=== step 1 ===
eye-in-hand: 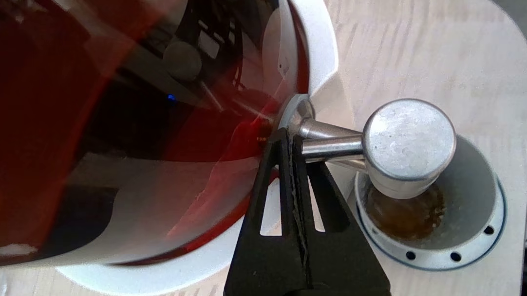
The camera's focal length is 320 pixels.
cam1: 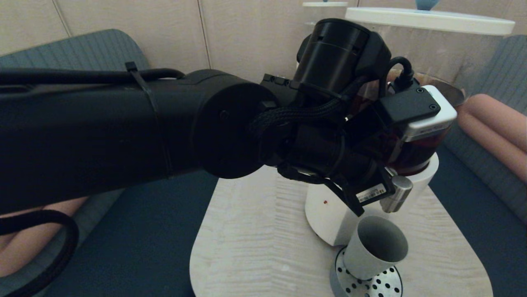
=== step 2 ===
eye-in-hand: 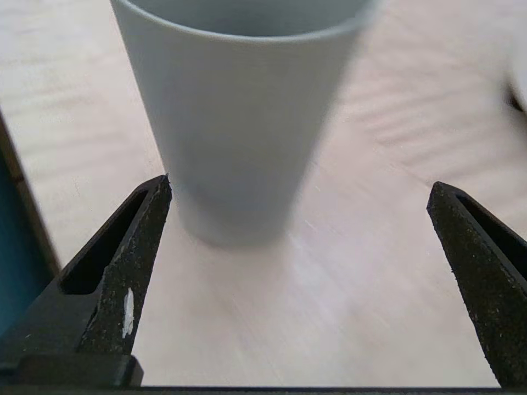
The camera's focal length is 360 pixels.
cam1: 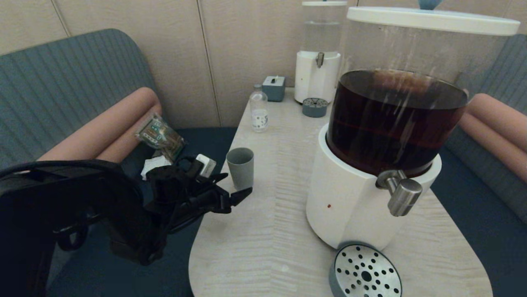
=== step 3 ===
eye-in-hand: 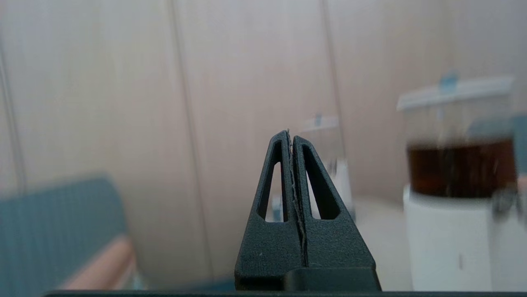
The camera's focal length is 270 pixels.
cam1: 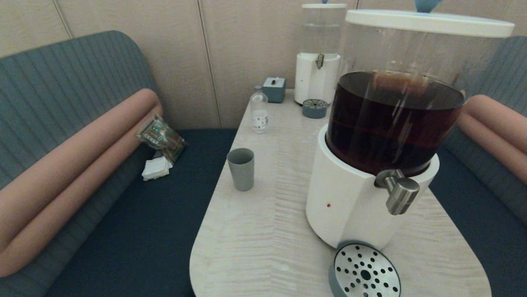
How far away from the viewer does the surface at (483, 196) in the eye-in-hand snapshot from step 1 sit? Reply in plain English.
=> 194 millimeters, roughly.
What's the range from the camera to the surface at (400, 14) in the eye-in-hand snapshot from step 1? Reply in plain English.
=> 380 millimeters.
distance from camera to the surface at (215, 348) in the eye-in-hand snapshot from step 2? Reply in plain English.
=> Roughly 146 millimeters from the viewpoint.
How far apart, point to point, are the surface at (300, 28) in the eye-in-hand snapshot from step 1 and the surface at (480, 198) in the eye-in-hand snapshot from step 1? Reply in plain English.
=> Approximately 155 millimeters.
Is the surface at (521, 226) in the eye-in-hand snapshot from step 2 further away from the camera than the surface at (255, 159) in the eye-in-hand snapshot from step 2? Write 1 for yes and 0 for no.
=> 1
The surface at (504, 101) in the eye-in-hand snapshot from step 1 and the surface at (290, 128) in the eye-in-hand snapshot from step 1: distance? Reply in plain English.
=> Roughly 314 millimeters.
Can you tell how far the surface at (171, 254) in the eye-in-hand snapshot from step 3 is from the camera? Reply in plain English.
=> It's roughly 1513 millimeters from the lens.
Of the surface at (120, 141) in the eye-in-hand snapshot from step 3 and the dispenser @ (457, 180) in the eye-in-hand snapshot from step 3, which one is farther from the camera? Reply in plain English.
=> The more distant is the surface at (120, 141) in the eye-in-hand snapshot from step 3.
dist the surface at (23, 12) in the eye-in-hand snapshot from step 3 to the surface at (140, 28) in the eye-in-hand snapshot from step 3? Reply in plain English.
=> 553 millimeters or so.
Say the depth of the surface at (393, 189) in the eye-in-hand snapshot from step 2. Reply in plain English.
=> 203 millimeters from the camera.
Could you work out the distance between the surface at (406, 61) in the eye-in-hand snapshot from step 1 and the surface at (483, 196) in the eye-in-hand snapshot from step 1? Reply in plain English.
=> My estimate is 217 millimeters.
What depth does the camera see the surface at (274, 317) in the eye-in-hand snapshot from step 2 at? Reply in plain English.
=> Depth: 156 millimeters.
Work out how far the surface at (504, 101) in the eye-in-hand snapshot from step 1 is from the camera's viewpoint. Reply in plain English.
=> I'd estimate 326 millimeters.
